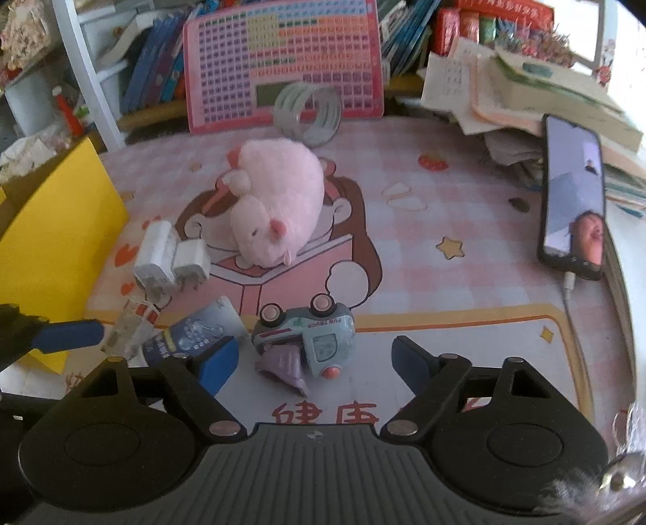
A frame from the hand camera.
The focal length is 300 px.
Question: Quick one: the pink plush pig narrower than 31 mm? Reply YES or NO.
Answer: NO

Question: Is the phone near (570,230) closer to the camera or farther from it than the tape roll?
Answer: closer

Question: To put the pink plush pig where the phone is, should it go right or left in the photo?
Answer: right

